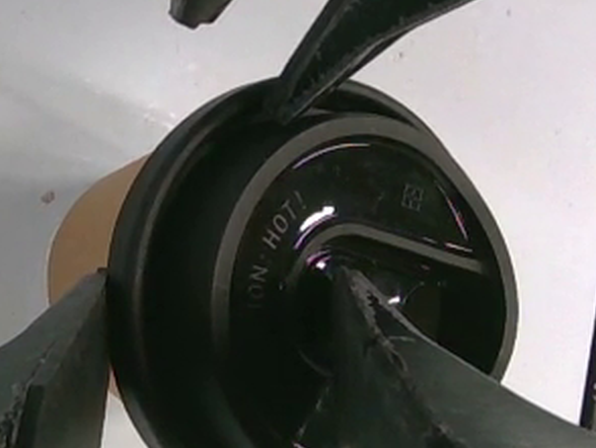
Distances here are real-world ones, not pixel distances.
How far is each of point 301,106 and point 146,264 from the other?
0.039 meters

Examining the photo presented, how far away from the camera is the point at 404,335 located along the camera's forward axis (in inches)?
4.40

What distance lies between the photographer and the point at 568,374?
1.137ft

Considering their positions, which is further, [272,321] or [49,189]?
[49,189]

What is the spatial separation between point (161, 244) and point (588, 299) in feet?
0.879

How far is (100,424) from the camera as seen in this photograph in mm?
128

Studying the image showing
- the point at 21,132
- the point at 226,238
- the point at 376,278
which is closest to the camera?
the point at 226,238

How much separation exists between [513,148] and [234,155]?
0.217 m

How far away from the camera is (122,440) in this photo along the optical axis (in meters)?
0.229

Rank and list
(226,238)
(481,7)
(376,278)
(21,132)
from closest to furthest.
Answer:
(226,238) → (376,278) → (21,132) → (481,7)

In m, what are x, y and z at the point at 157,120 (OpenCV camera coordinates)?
(-0.043, -0.032, 0.237)

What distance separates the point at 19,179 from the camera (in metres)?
0.213

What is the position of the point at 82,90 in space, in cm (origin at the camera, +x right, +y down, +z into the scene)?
(-6.3, -3.9, 22.4)

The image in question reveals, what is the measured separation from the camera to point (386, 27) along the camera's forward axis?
0.111m

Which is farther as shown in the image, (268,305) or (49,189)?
(49,189)

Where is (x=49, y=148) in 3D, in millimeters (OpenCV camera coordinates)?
(-70, -21, 218)

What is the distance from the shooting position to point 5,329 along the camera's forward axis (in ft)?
0.688

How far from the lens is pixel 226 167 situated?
13.7 centimetres

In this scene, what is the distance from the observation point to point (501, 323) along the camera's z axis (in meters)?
0.163

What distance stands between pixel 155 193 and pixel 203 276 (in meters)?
0.018

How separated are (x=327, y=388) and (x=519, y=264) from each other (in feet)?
0.679

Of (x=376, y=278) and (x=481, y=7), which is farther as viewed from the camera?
(x=481, y=7)

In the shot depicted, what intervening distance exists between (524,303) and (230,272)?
22.8 centimetres
